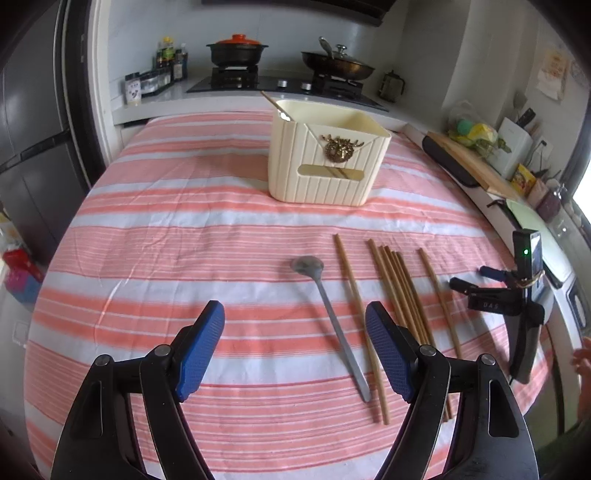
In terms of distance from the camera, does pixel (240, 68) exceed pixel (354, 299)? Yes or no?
Yes.

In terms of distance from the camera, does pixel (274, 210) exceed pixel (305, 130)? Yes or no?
Yes.

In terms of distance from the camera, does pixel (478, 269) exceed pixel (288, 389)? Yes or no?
Yes.

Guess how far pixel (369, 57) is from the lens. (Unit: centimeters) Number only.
89.8

